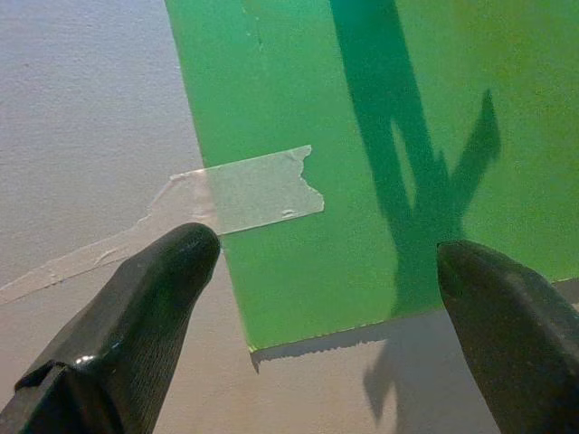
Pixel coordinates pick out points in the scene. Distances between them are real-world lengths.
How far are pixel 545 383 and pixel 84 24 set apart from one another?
24.8 cm

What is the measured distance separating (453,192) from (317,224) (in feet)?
0.32

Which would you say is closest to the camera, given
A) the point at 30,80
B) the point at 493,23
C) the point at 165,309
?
the point at 165,309

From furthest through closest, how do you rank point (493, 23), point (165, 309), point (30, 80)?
point (493, 23)
point (30, 80)
point (165, 309)

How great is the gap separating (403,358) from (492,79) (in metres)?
0.22

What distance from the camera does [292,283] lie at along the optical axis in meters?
0.26

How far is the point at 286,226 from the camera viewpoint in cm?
25.1

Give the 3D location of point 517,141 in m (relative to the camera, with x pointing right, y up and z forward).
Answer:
(0.155, 0.052, 0.250)

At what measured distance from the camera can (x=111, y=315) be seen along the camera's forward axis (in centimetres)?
6.3

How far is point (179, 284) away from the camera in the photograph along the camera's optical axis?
82mm

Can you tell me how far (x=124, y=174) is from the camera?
0.739 feet

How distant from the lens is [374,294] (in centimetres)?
27.4

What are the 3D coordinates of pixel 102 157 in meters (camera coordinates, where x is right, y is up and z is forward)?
(-0.114, 0.036, 0.220)

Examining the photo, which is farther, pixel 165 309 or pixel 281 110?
pixel 281 110

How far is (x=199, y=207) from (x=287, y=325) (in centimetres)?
10.9

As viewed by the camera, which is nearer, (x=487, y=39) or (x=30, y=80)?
(x=30, y=80)

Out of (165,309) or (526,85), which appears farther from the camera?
(526,85)

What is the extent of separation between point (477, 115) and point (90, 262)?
272 mm

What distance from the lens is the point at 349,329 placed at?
0.925 feet

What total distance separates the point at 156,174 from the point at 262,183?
66mm

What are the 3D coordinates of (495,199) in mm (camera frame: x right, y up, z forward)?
(144, 12, 260)

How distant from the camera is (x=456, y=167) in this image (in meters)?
0.25

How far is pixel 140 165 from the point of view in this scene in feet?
0.74
